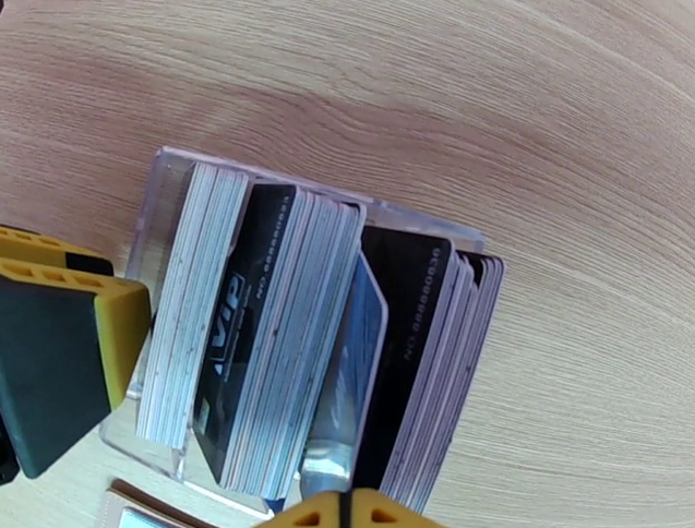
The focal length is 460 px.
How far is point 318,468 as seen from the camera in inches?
4.53

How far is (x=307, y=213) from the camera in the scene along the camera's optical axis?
0.113m

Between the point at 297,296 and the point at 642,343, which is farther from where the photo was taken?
the point at 642,343

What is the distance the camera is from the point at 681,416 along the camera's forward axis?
19.5cm

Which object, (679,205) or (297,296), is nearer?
(297,296)

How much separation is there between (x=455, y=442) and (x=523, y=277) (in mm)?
77

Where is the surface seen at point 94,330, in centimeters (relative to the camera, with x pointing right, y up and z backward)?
(-6.5, -1.6, -10.4)

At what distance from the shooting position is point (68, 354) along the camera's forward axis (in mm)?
99

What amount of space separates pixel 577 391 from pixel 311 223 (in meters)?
0.156

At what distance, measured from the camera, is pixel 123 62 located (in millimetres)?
172

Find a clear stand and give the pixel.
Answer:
(160, 174)

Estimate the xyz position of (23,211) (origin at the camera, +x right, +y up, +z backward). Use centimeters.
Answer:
(-15.1, 2.7, -17.2)

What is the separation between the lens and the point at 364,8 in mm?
176

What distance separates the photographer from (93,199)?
17.4cm

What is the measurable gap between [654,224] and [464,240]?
10.5 centimetres

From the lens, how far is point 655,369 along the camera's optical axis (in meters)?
0.192

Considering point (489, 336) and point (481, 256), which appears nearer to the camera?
point (481, 256)
